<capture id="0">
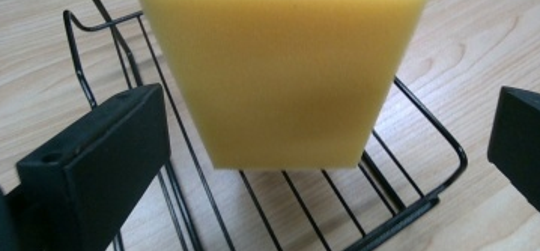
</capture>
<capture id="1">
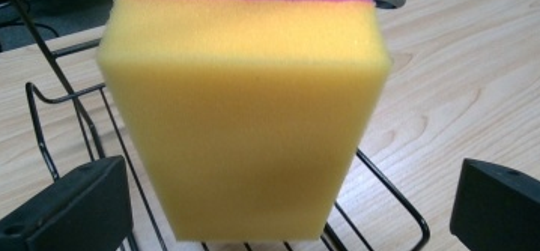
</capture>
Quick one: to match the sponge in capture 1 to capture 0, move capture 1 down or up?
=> up
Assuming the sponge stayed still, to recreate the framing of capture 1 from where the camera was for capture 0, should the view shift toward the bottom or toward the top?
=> toward the top
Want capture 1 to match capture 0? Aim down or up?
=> down
